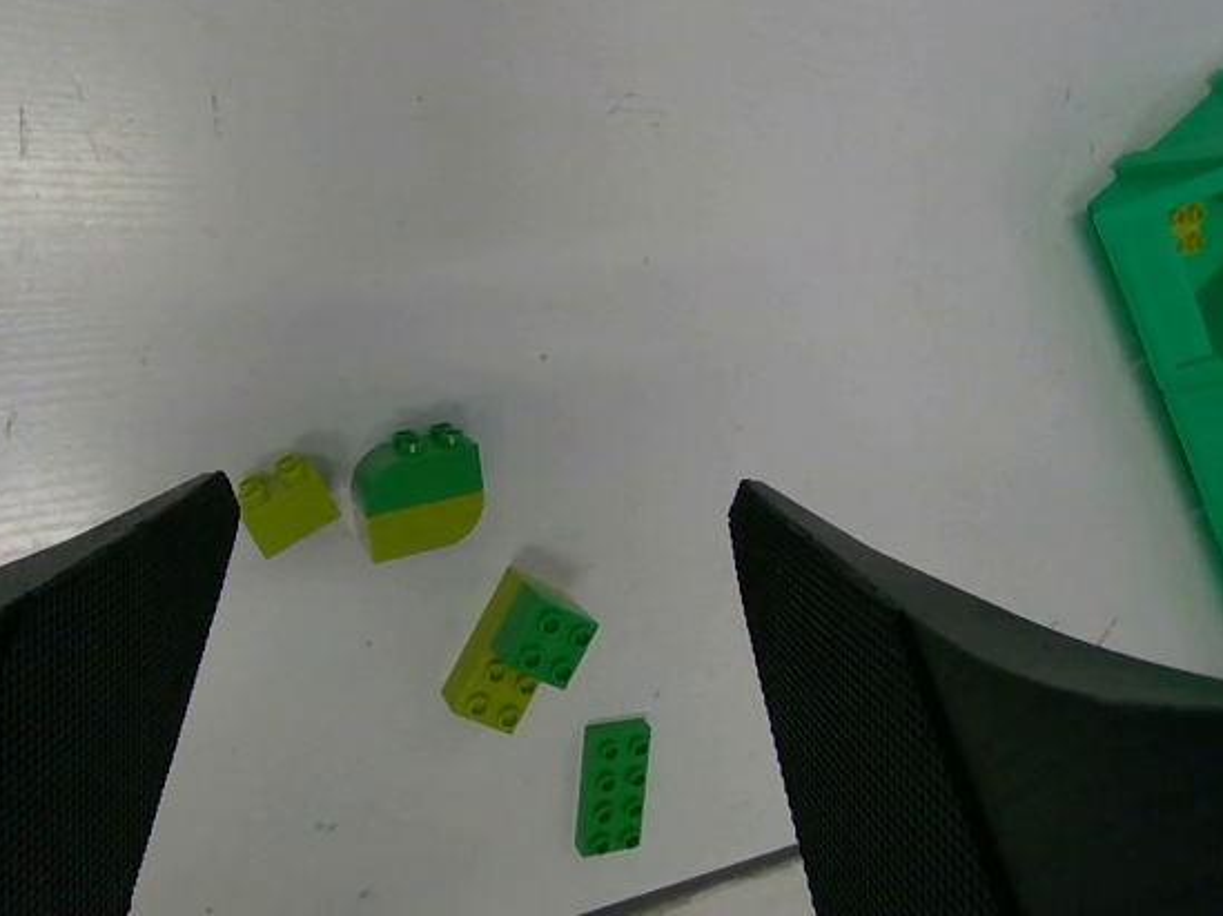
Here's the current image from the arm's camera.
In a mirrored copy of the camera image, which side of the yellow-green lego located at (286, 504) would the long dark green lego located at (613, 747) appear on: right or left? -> left
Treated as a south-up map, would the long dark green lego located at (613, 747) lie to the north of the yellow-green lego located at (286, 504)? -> yes
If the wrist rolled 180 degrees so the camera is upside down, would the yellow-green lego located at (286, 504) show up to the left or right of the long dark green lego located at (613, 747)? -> right
